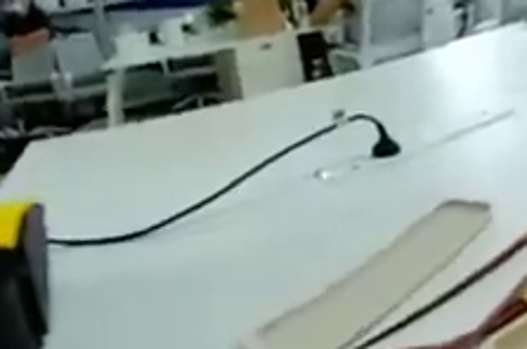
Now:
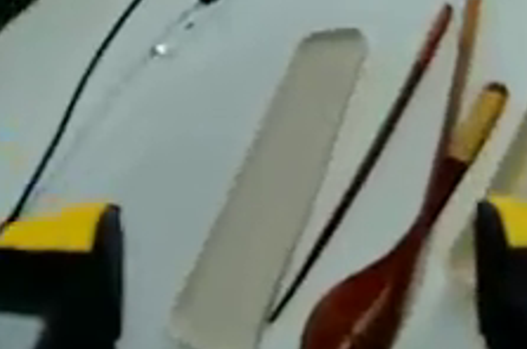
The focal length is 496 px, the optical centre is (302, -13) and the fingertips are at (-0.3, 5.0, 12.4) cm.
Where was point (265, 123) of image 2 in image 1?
[390, 245]
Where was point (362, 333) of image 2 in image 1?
out of view
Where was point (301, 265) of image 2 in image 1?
[374, 335]
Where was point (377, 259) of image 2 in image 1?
[433, 344]
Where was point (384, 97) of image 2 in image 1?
[488, 253]
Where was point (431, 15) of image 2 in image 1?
out of view
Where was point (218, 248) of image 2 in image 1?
[313, 307]
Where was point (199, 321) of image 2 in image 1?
[272, 345]
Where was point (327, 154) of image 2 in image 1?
[429, 275]
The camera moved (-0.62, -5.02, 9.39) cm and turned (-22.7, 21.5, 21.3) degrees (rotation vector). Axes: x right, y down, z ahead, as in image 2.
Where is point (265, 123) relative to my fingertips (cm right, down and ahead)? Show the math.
In image 1: (390, 245)
Lens distortion: too large to triangulate
Depth by eye ≈ 32.5 cm
Right of the camera ≈ -2.5 cm
Down from the camera ≈ 9.2 cm
Offset = (right, down, depth) - fingertips = (-2.5, 9.2, 32.5) - (-0.3, 5.0, 12.4) = (-2.2, 4.2, 20.1) cm
Between the fingers? no
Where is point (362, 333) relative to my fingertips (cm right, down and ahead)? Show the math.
In image 1: out of view, so can't triangulate
Depth by eye ≈ 17.1 cm
Right of the camera ≈ 2.5 cm
Down from the camera ≈ 14.7 cm
Offset = (right, down, depth) - fingertips = (2.5, 14.7, 17.1) - (-0.3, 5.0, 12.4) = (2.8, 9.7, 4.7) cm
Between the fingers? no
